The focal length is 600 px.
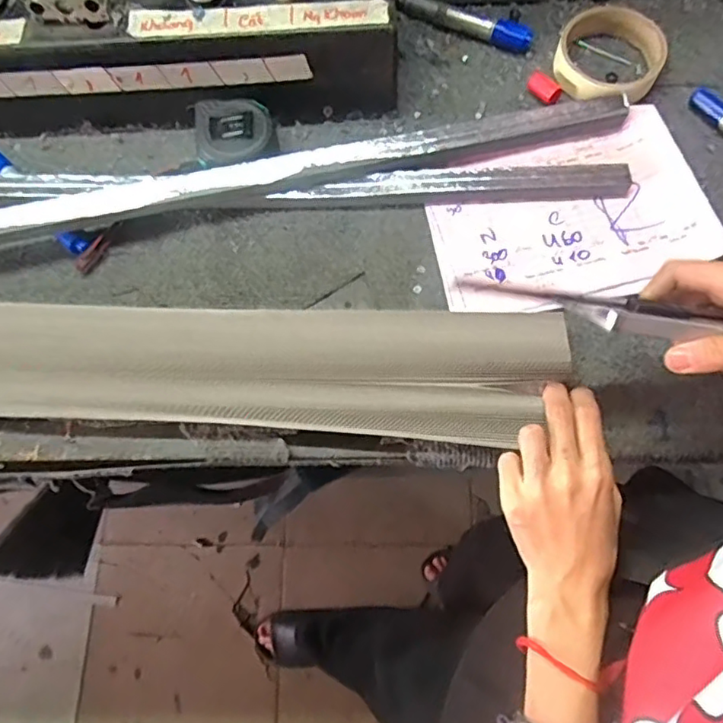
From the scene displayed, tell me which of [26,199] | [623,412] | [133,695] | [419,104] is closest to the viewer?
[623,412]

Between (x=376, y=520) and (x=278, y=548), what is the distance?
22.0cm

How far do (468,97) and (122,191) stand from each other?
0.978 feet

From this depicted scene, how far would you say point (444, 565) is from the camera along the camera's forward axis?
1206 millimetres

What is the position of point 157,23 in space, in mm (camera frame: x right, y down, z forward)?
(-151, -250, 441)

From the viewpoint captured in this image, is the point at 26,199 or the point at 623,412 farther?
the point at 26,199

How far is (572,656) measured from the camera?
13.52 inches

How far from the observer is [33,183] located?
1.513 ft

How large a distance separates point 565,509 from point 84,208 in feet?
1.333

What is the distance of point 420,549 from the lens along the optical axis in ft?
4.176

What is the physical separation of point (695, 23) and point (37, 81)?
556mm

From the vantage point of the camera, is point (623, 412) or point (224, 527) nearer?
point (623, 412)

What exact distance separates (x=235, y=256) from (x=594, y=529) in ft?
1.056

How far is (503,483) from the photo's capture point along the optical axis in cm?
38.5

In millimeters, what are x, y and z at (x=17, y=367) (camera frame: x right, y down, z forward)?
(-244, 5, 423)

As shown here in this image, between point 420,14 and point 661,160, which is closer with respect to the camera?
point 661,160

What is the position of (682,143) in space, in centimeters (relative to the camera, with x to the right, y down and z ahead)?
(26.4, -18.0, 49.1)

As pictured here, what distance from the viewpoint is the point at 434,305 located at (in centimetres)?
44.8

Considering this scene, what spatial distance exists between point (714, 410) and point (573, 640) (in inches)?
7.35

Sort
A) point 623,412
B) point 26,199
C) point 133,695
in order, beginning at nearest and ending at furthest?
point 623,412 < point 26,199 < point 133,695

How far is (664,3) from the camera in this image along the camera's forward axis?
1.761ft

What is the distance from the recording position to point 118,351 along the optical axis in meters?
0.423

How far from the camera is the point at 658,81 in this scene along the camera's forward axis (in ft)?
1.661
